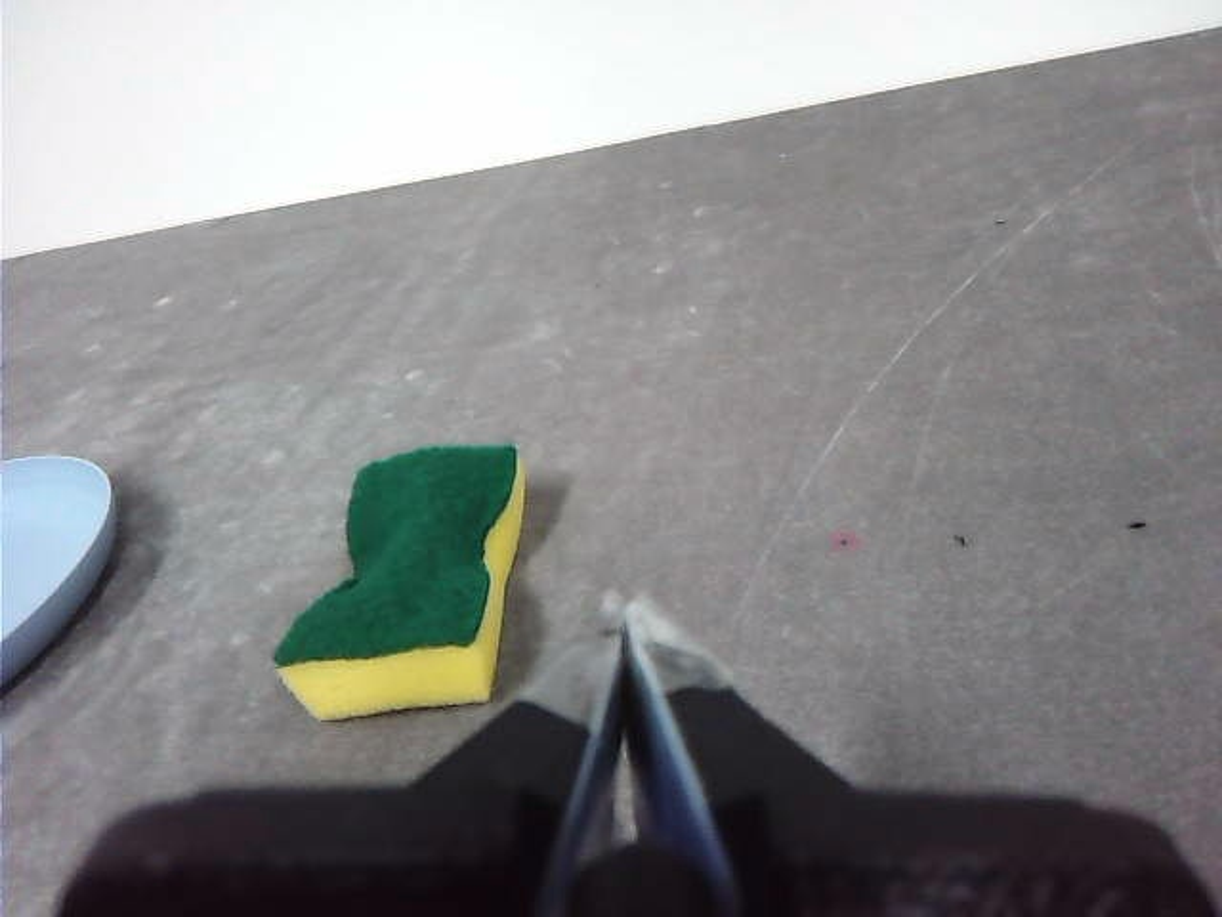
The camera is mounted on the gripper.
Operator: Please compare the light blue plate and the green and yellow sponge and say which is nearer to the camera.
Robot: the green and yellow sponge
